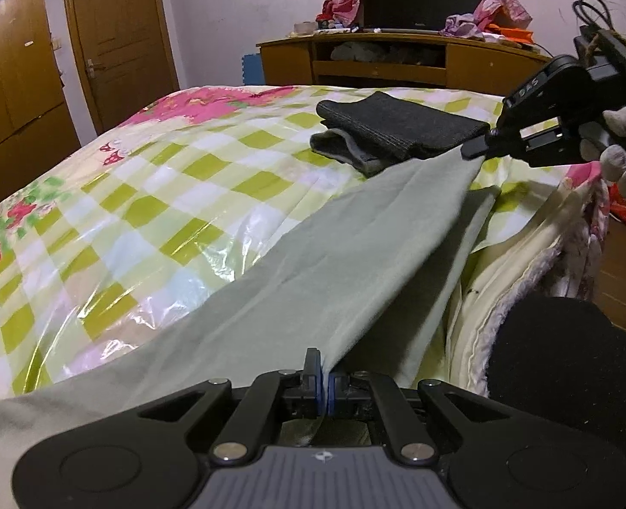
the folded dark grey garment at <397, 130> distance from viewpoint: 406 millimetres
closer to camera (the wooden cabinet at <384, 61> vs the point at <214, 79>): the wooden cabinet at <384, 61>
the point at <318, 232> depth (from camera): 260 millimetres
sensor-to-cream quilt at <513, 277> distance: 194 millimetres
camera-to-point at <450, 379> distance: 166 millimetres
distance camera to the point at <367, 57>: 1141 millimetres
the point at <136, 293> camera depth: 264 millimetres
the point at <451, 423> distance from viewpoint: 63 millimetres
